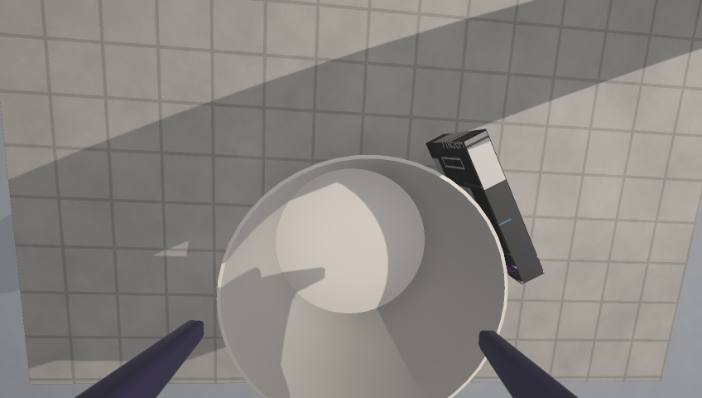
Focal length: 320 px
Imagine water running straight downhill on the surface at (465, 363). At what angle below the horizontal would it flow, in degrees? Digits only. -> 90
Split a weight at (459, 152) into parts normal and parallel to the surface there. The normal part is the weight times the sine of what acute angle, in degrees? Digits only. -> 0
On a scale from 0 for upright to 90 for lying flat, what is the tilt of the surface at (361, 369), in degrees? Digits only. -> 5
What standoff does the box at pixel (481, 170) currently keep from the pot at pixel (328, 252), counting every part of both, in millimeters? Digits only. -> 17
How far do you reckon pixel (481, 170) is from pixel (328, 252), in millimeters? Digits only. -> 134
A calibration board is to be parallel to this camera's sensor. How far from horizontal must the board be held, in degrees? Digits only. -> 10
